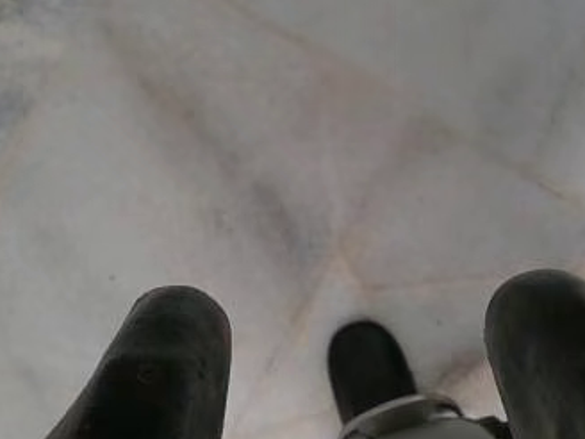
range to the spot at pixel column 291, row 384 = 64.5 cm
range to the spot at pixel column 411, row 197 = 64.2 cm
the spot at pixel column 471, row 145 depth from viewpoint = 64.0 cm
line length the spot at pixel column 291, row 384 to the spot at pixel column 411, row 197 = 19.8 cm
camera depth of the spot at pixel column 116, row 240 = 66.2 cm
